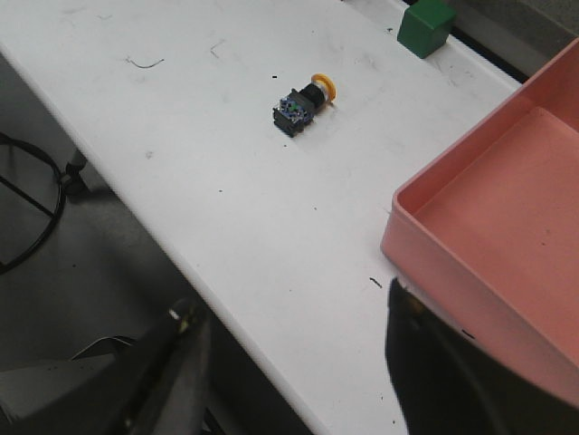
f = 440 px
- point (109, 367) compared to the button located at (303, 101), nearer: Point (109, 367)
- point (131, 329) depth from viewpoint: 114.5 cm
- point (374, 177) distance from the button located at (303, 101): 12.1 cm
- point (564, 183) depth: 50.7 cm
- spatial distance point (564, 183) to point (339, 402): 35.1 cm
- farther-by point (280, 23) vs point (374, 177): 11.0 cm
